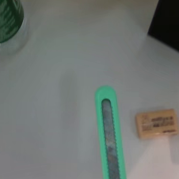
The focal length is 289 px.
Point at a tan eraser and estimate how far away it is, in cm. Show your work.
Location: (157, 123)
Opposite edges: (155, 110), (158, 136)
Size in pixels = sqrt((158 - 155)^2 + (136 - 110)^2) = 26 px
Physical size: about 2.2 cm
Depth = focal length * physical size / size in pixels = 289 * 2.2 / 26 = 24.5 cm
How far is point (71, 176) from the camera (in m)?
0.262
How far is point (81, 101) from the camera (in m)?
0.280
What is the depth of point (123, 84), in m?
0.279
